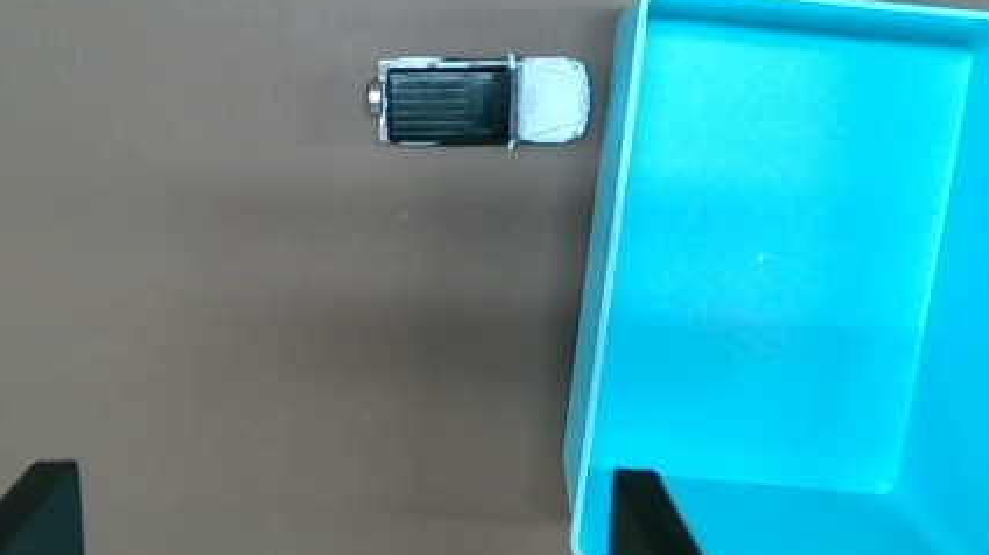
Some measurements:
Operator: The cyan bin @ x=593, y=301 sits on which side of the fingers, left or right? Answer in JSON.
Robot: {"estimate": "right"}
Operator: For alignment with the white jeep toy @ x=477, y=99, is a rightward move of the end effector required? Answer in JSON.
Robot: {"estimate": true}
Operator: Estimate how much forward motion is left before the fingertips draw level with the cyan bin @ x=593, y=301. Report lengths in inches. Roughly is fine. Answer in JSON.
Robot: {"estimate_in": 13}
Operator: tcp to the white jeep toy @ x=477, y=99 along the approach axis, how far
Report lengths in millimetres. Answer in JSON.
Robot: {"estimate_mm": 365}
